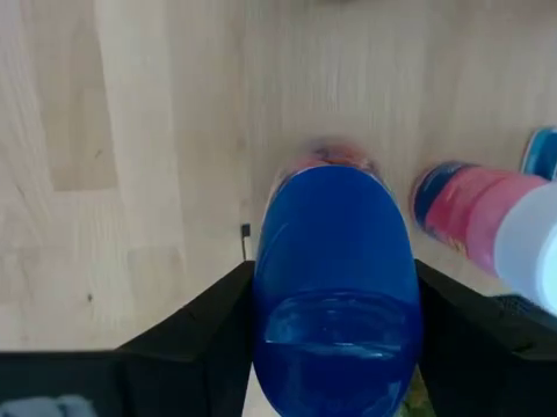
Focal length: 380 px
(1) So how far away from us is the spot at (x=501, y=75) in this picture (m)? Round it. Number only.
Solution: 0.17
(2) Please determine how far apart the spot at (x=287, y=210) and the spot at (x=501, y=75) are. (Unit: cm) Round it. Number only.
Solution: 13
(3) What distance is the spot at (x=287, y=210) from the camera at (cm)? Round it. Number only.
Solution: 10
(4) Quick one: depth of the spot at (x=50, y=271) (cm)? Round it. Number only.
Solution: 31
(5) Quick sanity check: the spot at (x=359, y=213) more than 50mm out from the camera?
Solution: yes
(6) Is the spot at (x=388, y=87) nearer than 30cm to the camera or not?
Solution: yes
